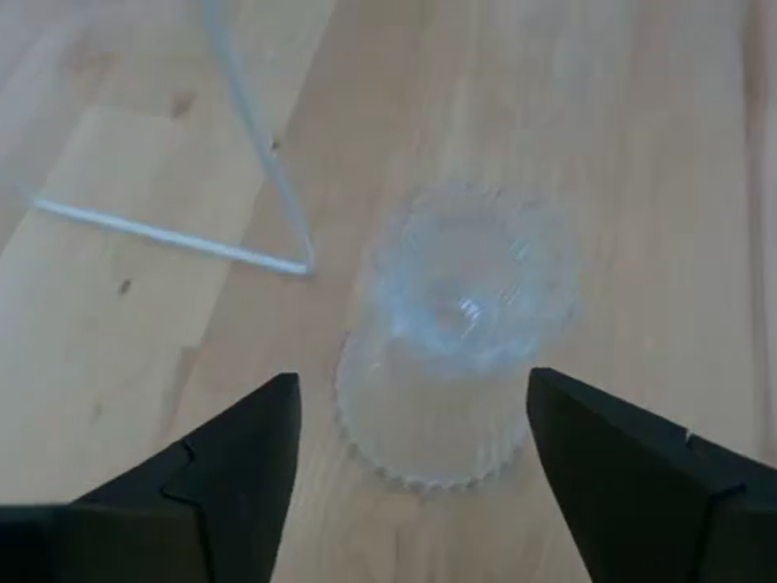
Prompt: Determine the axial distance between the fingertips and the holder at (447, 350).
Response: 7.1 cm

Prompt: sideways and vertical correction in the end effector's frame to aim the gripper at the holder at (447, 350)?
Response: Right by 2.0 cm and down by 2.5 cm

